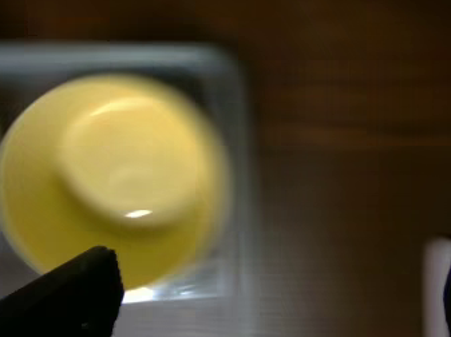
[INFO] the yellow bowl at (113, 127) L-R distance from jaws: Left: 10.2 cm.
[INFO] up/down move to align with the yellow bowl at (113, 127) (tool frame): Down: 3.9 cm.
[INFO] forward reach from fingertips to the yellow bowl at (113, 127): 17.0 cm.
